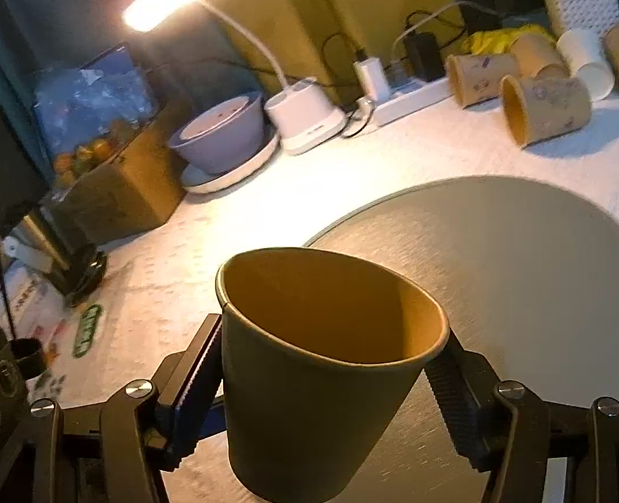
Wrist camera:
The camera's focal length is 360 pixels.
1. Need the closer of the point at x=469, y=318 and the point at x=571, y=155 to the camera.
The point at x=469, y=318.
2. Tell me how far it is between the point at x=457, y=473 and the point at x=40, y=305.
57.2 centimeters.
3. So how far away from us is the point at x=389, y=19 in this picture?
43.7 centimeters.
